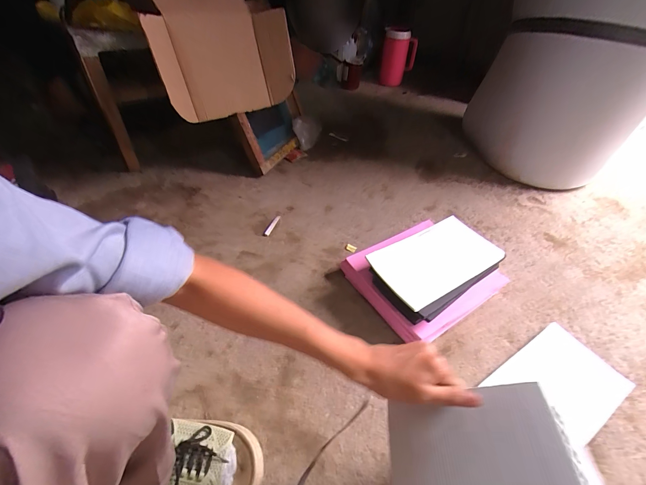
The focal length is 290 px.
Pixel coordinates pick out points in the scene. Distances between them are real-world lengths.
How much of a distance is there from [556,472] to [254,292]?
30.3 cm

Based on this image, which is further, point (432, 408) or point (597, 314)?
point (597, 314)

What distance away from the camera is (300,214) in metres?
0.875

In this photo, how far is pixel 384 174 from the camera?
1060mm

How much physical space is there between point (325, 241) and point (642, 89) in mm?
1216

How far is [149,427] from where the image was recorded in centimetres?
19.7

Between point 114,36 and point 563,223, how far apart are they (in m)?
1.428

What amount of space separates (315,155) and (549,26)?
34.88 inches

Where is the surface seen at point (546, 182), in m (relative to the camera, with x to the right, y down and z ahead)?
(1.063, -0.288, 1.377)

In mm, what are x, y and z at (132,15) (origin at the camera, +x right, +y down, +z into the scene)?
(-503, -601, 771)

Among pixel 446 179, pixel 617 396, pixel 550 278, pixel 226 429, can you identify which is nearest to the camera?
pixel 226 429

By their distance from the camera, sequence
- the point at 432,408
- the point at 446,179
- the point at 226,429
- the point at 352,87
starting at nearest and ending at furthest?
the point at 432,408 < the point at 226,429 < the point at 446,179 < the point at 352,87

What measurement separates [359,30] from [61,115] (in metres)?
1.562

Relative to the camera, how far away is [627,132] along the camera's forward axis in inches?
43.32

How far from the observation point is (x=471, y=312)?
649 mm

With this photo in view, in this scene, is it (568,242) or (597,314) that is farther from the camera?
(568,242)

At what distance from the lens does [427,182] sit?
102.9 centimetres

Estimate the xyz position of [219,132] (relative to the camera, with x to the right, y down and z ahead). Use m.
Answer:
(-0.338, -0.359, 0.949)

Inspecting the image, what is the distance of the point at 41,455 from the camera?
0.145 metres

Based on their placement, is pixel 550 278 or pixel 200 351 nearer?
pixel 200 351

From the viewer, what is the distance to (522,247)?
83.6 centimetres

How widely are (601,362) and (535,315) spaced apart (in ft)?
0.443

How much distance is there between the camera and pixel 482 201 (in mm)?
983
